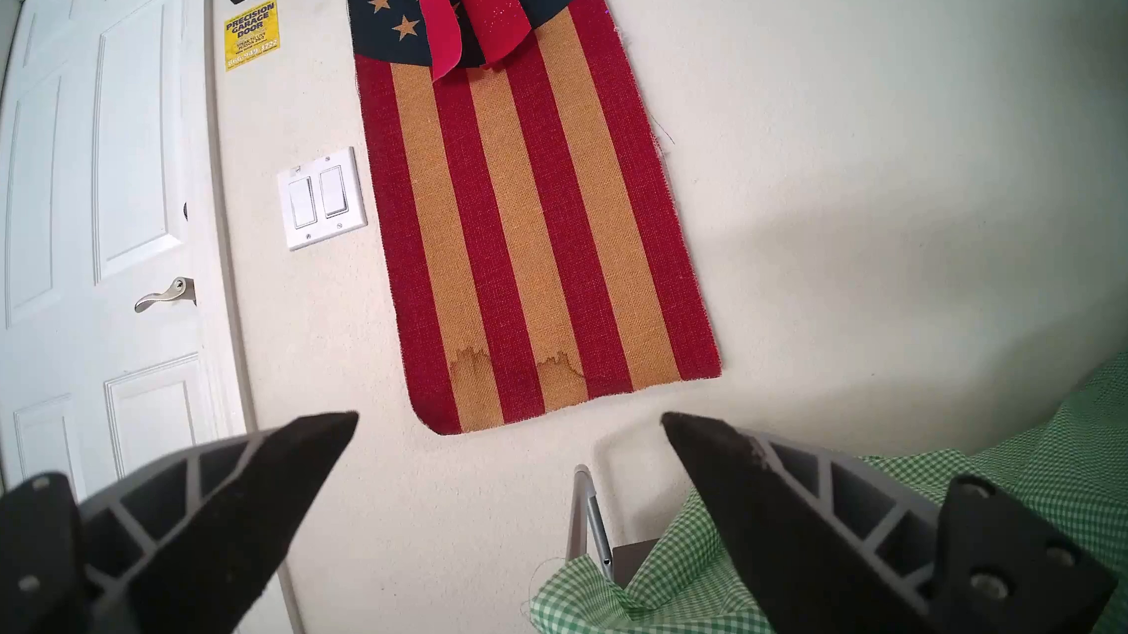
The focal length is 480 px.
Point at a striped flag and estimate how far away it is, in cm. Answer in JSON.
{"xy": [546, 291], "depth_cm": 54.7}
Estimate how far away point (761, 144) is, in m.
0.53
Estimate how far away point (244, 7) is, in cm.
69.7
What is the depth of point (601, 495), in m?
0.51
